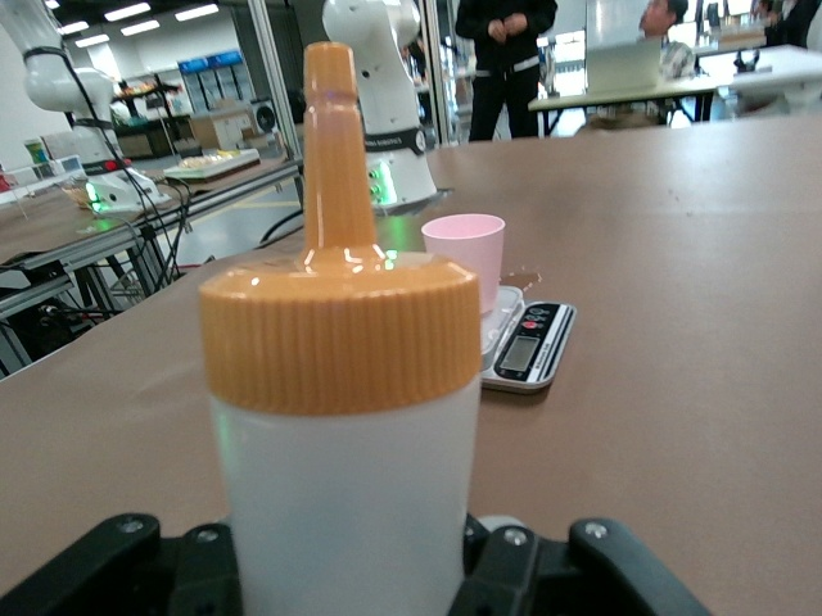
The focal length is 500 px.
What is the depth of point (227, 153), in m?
1.900
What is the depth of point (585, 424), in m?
0.379
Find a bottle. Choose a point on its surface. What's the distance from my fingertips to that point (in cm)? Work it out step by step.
Where the fingertips would meet: at (381, 491), depth ≈ 16.4 cm
Bottle: at (346, 438), depth ≈ 7.7 cm
Forward = object depth − fingertip depth = 7.7 − 16.4 = -8.7 cm
Right of the fingertips ≈ 0.0 cm
Down from the fingertips ≈ -4.0 cm
Straight-line distance = √(forward² + right² + down²) = √((-8.7)² + 0.0² + (-4.0)²) = 9.6 cm
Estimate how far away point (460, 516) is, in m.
0.102
